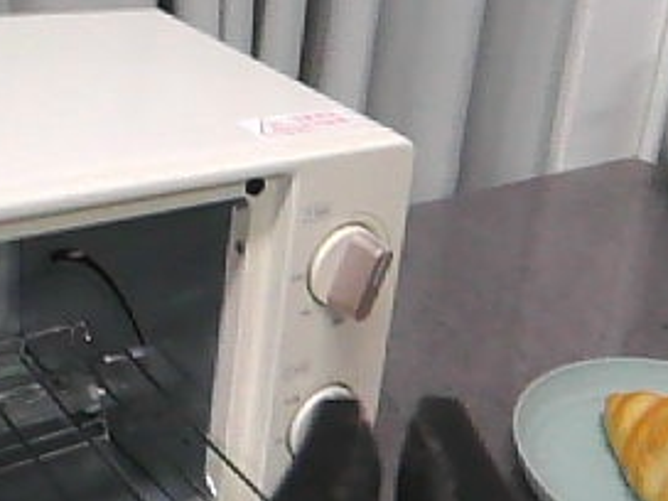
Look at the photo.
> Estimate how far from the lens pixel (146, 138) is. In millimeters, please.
445 mm
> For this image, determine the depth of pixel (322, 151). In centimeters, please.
45.5 cm
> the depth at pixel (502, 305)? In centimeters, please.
80.9 cm
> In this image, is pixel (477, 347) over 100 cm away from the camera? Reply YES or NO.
NO
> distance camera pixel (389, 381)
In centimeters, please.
70.5 cm
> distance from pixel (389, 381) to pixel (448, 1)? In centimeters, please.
33.8 cm
